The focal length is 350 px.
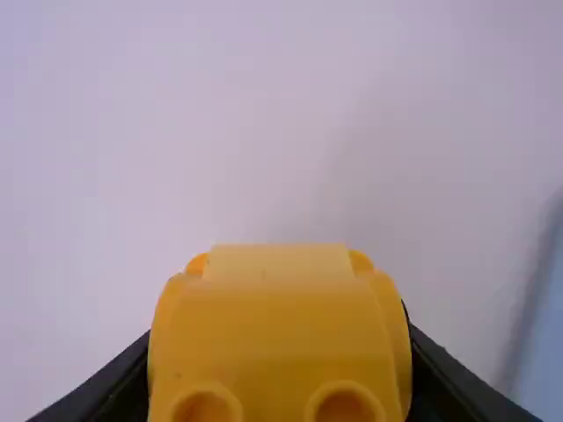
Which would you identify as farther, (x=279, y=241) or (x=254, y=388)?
(x=279, y=241)

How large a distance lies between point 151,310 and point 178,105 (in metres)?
0.12

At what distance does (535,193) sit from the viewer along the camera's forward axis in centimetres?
20.4

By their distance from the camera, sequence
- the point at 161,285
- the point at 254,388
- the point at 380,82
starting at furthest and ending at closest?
the point at 380,82 > the point at 161,285 > the point at 254,388

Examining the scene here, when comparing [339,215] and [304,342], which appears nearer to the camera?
[304,342]

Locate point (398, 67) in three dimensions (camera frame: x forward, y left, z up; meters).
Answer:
(0.213, -0.072, 0.092)

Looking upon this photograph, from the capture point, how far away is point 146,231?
7.50 inches

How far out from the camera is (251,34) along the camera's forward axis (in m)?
0.21

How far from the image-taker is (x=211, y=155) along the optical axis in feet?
0.65

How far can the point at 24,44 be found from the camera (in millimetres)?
204

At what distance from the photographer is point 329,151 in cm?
20.2

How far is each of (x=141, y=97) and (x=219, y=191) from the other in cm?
7.4

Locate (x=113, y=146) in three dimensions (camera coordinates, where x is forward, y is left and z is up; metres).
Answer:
(0.197, 0.097, 0.039)

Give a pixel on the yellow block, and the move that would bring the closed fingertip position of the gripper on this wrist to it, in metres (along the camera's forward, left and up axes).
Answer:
[274,326], offset (-0.031, 0.002, 0.014)

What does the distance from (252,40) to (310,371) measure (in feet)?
0.67

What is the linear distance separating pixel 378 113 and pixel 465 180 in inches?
2.56

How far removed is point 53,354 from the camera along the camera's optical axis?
7.03 inches

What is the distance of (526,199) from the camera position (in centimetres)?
20.3

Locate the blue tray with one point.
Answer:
(547,360)
